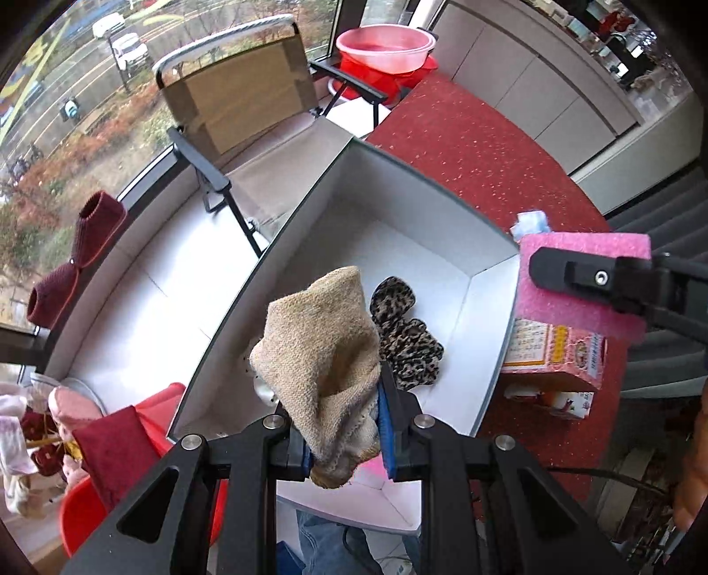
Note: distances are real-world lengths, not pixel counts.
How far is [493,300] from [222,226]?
0.833m

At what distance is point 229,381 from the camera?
0.763 feet

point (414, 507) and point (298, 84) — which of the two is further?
point (298, 84)

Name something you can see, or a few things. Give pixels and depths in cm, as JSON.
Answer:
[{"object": "sponge", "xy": [558, 304], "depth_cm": 9.1}, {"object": "beige knitted cloth", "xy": [318, 353], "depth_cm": 7.9}, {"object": "white box", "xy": [446, 190], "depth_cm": 21.8}, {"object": "leopard-print cloth", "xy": [407, 340], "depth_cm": 24.3}]

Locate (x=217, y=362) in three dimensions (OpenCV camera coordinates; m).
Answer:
(-0.097, 0.045, 0.183)

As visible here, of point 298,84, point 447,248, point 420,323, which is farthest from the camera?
point 298,84

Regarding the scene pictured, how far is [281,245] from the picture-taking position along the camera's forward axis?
0.199m

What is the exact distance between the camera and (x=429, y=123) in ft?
1.217

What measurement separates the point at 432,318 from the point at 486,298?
2.51 inches

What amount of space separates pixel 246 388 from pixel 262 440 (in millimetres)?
184

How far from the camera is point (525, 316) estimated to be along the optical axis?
0.344ft

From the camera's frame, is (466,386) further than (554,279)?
Yes

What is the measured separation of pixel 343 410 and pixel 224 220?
2.943ft

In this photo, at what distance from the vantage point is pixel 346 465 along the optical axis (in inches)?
3.28

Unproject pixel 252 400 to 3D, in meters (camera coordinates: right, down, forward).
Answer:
(-0.090, 0.091, 0.233)

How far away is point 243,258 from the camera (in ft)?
2.632

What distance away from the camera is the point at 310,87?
0.599 meters

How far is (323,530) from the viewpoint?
1.144 ft
